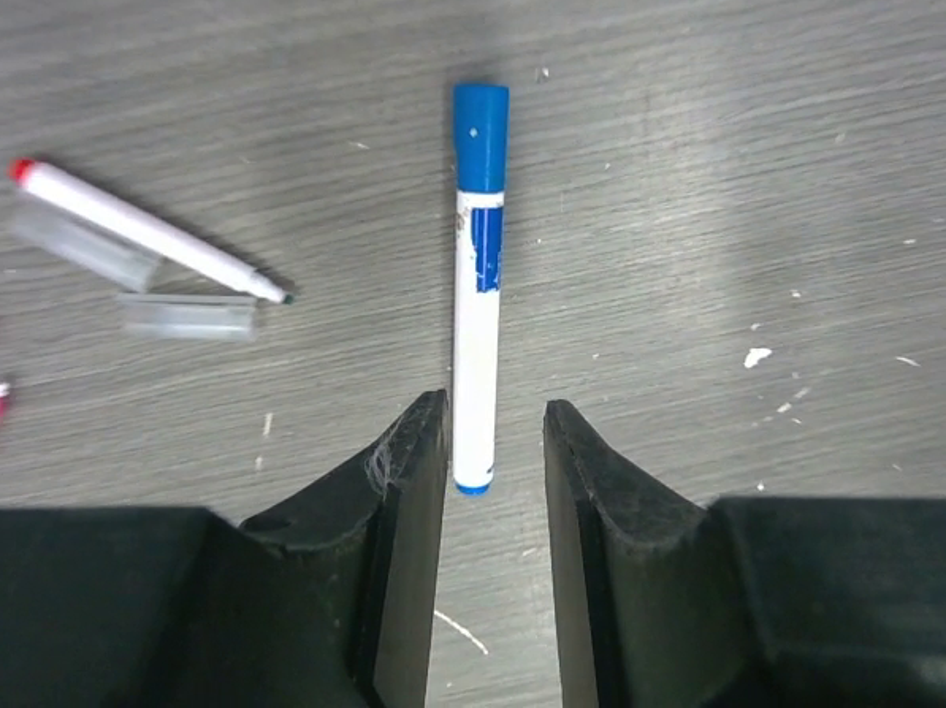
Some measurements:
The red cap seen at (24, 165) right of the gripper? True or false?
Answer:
False.
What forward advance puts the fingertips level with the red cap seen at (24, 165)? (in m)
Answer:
0.068 metres.
